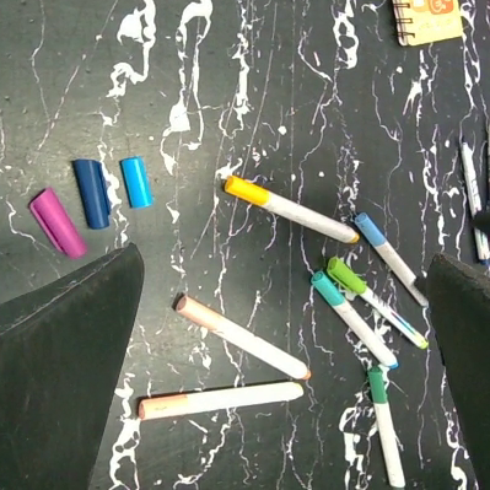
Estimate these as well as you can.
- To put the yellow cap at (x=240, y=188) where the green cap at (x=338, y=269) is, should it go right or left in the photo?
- right
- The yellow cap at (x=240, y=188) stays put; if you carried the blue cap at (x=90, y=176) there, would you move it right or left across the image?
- right
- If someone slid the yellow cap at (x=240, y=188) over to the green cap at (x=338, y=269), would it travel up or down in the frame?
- down
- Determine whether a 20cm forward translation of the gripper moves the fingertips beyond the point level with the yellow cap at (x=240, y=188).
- yep
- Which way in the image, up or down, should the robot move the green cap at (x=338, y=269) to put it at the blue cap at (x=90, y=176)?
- up
